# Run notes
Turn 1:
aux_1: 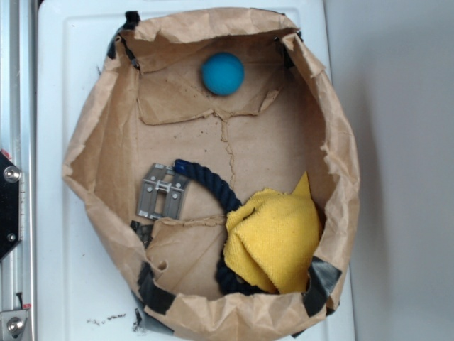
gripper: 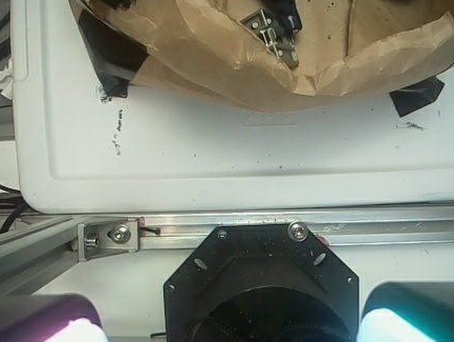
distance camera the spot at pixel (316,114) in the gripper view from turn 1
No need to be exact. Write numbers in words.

Thirty centimetres

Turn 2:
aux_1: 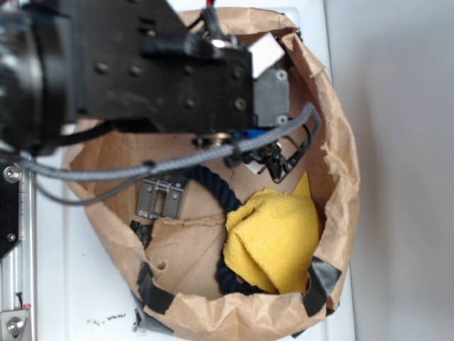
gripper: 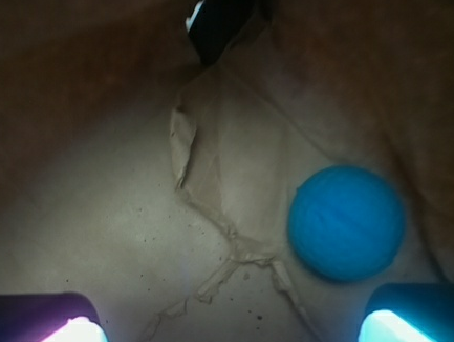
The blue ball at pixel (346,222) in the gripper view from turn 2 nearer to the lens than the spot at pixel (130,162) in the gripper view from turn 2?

Yes

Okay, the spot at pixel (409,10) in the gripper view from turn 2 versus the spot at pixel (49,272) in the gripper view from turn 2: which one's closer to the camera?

The spot at pixel (409,10) in the gripper view from turn 2

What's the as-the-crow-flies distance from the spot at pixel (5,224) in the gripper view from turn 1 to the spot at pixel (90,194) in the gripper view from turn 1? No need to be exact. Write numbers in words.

Nine centimetres

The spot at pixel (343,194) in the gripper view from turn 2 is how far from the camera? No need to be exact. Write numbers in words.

Twelve centimetres

